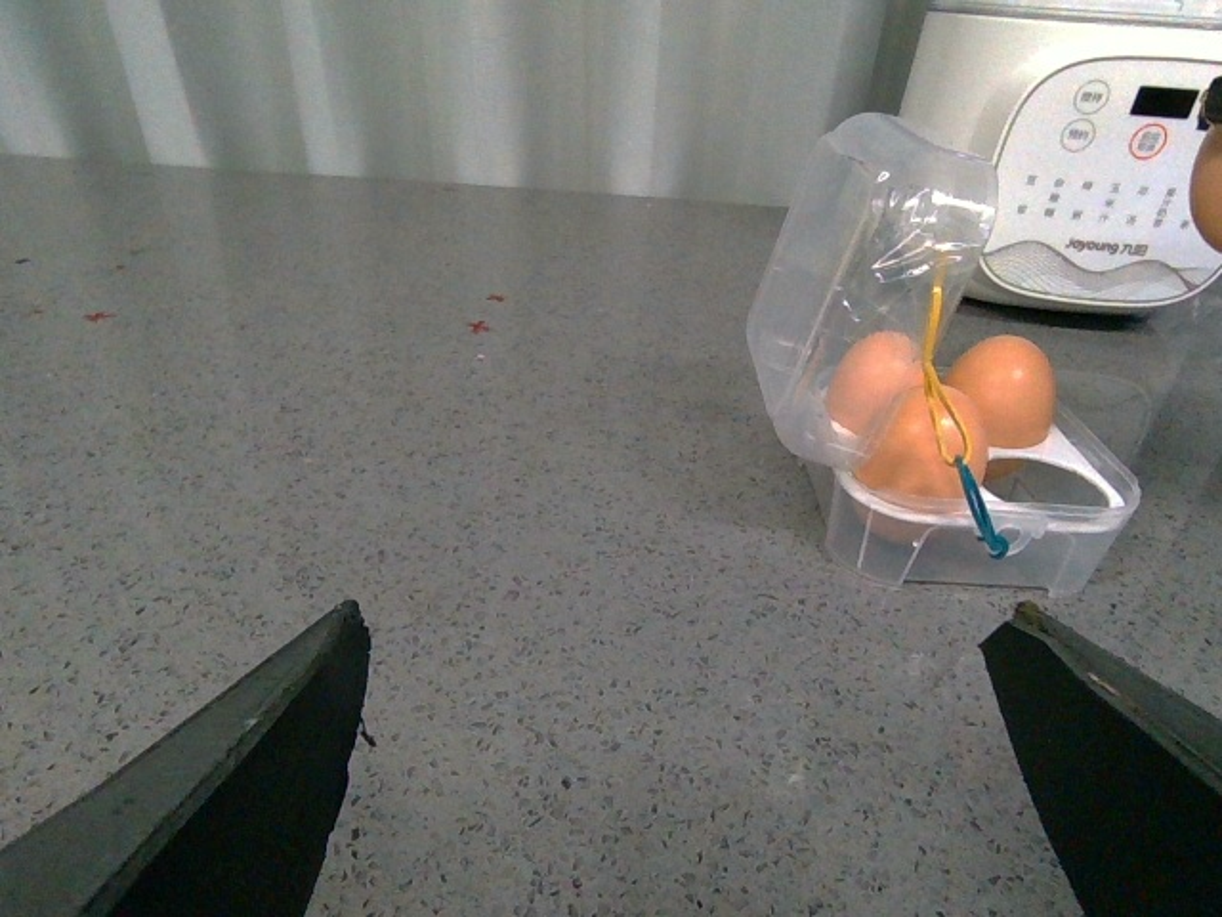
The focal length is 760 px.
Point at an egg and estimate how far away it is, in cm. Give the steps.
Pixel: (1007, 377)
Edges: (977, 344), (1045, 436)
Size in the image = sqrt((1045 - 977)**2 + (436 - 344)**2) = 114 px
Actual size ~ 4.3 cm
Depth = focal length * actual size / size in the image = 760 * 4.3 / 114 = 28.7 cm
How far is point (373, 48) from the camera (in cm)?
67.9
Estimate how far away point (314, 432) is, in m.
0.33
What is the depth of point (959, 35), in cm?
46.1
